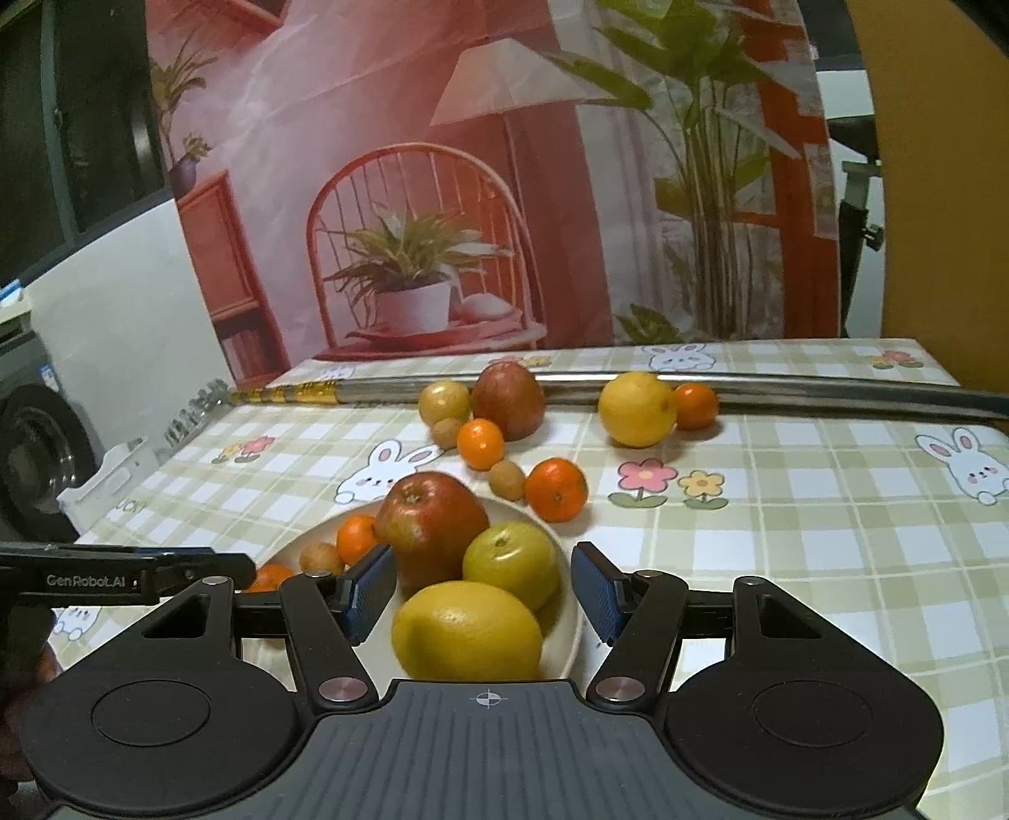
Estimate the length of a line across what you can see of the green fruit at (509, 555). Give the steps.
True span ≈ 4.6 cm
Endpoints: (474, 539), (559, 580)
Apparent span = √((559 − 474)² + (580 − 539)²) = 94 px
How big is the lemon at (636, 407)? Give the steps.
True span ≈ 5.5 cm
Endpoints: (636, 371), (636, 447)
Apparent span = 447 − 371 = 76 px
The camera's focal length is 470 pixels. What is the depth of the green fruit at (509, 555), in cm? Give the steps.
Depth = focal length × true span ÷ apparent span = 470 × 4.6 ÷ 94 = 23.0 cm
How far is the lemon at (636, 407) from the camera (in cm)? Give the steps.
Depth = focal length × true span ÷ apparent span = 470 × 5.5 ÷ 76 = 34.0 cm
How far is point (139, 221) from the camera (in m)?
1.05
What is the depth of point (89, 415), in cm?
121.0
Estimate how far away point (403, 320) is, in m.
0.82
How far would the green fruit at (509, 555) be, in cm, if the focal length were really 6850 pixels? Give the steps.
Depth = focal length × true span ÷ apparent span = 6850 × 4.6 ÷ 94 = 335.2 cm
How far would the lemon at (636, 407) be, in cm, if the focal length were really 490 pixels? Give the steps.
Depth = focal length × true span ÷ apparent span = 490 × 5.5 ÷ 76 = 35.5 cm
